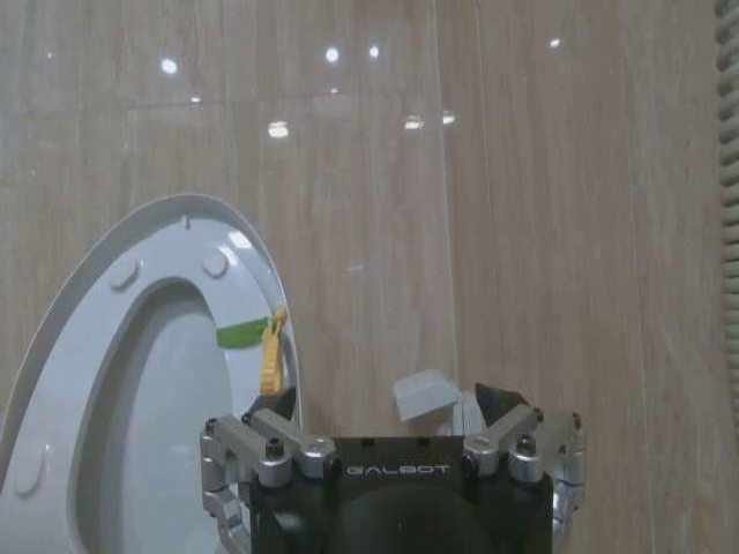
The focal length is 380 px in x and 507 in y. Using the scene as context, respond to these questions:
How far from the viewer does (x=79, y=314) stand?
52.2cm

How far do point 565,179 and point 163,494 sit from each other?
0.62 m

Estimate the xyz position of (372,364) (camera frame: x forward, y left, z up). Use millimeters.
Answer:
(815, -6, -135)

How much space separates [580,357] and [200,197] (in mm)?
569

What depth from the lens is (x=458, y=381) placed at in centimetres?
80.6

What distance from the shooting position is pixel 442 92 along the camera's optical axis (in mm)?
871

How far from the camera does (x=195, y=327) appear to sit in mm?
559

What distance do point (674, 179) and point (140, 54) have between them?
98.1 cm

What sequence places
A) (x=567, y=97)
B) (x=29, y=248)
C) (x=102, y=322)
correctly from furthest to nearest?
(x=29, y=248), (x=102, y=322), (x=567, y=97)

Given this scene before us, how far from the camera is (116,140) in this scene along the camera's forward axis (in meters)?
0.82

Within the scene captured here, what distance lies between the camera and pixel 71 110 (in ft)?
2.69

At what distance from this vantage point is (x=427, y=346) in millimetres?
823

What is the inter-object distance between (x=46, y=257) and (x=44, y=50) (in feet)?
1.12

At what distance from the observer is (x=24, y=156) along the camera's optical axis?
81.0 centimetres

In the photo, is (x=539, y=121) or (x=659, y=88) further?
(x=539, y=121)

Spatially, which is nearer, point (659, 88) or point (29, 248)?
point (659, 88)

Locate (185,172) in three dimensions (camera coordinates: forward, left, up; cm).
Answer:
(82.9, 40.9, 18.2)

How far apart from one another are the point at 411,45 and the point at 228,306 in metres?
0.65

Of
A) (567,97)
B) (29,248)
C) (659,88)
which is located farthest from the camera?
(29,248)

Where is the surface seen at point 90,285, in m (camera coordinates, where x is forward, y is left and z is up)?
(0.545, 0.409, -0.005)

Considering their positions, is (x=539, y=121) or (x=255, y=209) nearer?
(x=539, y=121)

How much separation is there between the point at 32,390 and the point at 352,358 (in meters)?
0.52

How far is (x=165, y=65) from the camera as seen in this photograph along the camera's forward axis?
0.84 meters
